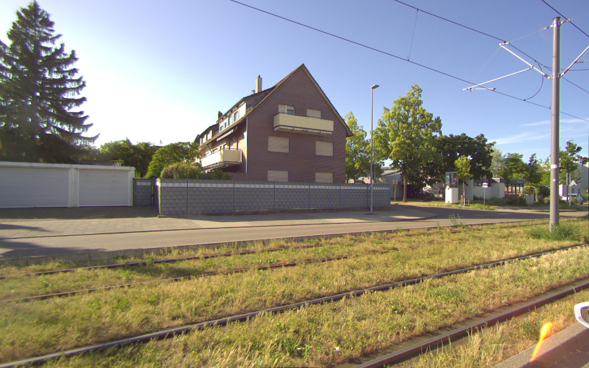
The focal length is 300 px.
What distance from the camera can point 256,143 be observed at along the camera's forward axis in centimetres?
2460

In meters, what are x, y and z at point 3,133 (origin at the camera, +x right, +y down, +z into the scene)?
(-24.46, -4.23, 25.20)

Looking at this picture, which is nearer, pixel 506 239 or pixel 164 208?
pixel 506 239

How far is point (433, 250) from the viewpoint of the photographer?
292 inches

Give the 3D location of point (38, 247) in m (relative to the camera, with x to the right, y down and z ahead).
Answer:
(-6.48, 1.48, 7.58)

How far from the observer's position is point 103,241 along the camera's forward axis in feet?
27.4

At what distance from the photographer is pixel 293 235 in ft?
29.2

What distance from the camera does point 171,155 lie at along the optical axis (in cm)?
3407

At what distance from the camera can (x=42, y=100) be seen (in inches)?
1171

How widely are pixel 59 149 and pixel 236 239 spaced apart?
1231 inches

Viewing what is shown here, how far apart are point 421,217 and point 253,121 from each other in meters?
14.4

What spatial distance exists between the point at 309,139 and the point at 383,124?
15453 mm

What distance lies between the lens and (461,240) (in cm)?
896

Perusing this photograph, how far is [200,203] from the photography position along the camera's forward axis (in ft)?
52.8

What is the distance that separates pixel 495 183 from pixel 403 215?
42.8 m

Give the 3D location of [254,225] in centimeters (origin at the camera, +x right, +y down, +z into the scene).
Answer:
(-182, 163, 1299)

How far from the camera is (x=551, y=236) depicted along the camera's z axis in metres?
9.73

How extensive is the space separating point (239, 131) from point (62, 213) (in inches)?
560

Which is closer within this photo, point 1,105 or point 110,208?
point 110,208

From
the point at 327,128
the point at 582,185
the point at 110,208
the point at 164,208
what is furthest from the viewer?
the point at 582,185

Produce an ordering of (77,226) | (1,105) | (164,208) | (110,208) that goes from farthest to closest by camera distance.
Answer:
(1,105)
(110,208)
(164,208)
(77,226)

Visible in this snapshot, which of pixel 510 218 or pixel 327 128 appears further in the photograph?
pixel 327 128

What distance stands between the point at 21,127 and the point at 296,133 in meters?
23.8
